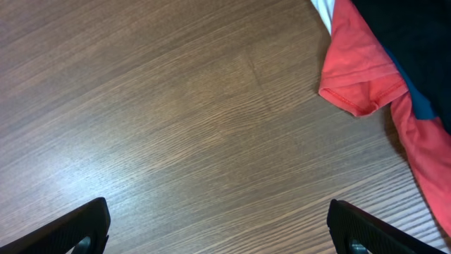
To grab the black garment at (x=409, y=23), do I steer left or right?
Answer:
Right, judging by the image.
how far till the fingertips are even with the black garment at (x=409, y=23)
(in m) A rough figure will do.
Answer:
0.23 m ahead.
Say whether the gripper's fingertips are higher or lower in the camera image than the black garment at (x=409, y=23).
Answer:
The gripper's fingertips are lower in the camera image.
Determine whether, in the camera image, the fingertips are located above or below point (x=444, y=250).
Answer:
The fingertips appear above point (x=444, y=250) in the camera image.
